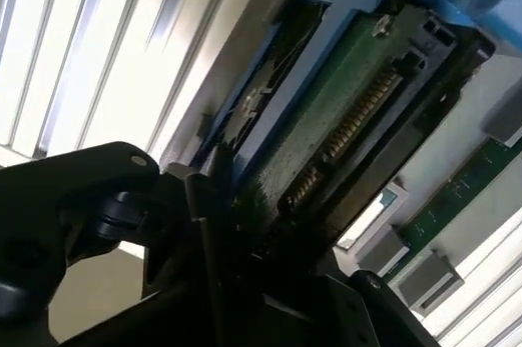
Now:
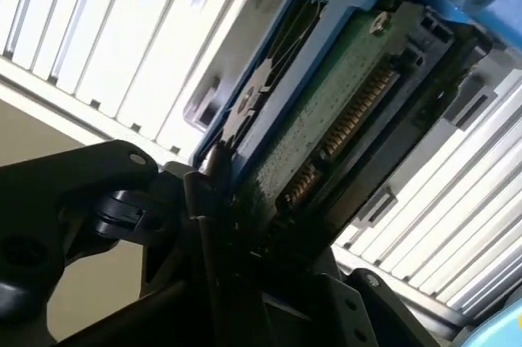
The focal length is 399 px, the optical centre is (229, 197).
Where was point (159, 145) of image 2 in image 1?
hidden
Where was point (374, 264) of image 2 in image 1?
hidden
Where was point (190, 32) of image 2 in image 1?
[160, 53]
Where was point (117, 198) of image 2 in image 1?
moved
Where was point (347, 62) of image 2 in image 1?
moved
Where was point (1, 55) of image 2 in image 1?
out of view
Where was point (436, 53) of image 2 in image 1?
moved
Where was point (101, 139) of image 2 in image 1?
hidden
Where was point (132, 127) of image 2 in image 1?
hidden
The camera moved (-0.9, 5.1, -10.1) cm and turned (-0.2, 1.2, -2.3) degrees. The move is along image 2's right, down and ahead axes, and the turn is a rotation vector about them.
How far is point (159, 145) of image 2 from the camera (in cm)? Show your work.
Same point in image 1: hidden, so can't triangulate
Depth by eye ≈ 37.7 cm
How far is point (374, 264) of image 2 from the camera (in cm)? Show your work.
Same point in image 1: hidden, so can't triangulate
Depth by eye ≈ 42.1 cm
